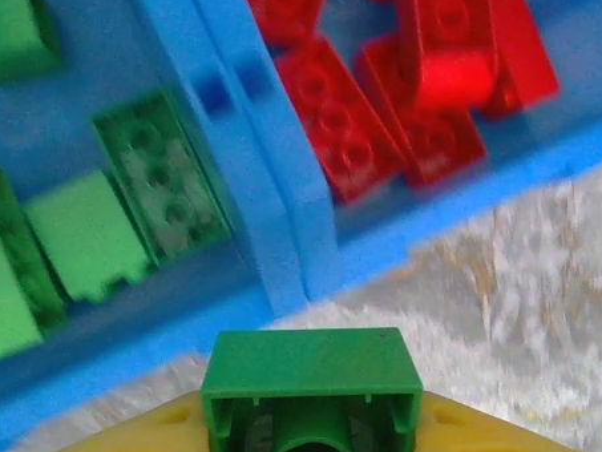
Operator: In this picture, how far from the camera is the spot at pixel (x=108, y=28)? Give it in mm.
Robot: 225
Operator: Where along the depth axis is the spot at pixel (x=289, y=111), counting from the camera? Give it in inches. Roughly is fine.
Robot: 5
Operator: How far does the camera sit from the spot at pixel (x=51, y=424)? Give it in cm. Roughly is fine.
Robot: 22
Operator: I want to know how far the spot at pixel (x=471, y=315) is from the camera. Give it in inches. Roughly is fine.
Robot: 10
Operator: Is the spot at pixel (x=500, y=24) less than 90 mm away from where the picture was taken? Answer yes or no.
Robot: No
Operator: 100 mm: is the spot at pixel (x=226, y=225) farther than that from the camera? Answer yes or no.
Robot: Yes
